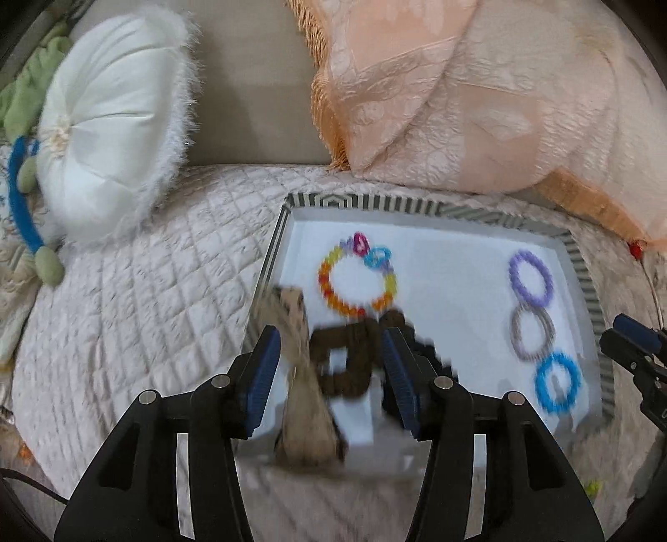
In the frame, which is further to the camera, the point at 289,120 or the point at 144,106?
the point at 289,120

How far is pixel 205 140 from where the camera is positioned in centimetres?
33.6

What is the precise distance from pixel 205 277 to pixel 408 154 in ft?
0.863

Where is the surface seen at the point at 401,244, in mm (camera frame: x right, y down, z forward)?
(67, -27, 234)

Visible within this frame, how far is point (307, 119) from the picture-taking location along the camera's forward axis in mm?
297

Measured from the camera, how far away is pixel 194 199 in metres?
0.302

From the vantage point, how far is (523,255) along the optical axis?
0.218m

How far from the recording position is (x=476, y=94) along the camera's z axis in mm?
195

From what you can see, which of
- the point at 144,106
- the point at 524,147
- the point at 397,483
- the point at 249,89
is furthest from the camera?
the point at 249,89

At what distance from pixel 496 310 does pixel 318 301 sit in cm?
15.9

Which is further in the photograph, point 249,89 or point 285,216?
point 249,89

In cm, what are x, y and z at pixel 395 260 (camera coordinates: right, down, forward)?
(5.9, -1.2, 22.6)

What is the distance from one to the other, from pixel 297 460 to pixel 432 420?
10.6 cm

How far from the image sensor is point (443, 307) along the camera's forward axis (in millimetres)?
199

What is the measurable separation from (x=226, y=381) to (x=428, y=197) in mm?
288

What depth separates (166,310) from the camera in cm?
21.3

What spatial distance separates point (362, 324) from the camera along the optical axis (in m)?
0.175

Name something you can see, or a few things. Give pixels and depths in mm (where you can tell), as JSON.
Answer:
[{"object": "white fluffy round cushion", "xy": [113, 125]}, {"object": "rainbow bead bracelet", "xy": [357, 278]}, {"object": "peach fringed blanket", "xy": [480, 96], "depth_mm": 195}, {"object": "brown scrunchie", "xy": [346, 361], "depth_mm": 166}, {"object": "purple ring", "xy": [530, 277]}, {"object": "blue headband", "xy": [19, 200]}]
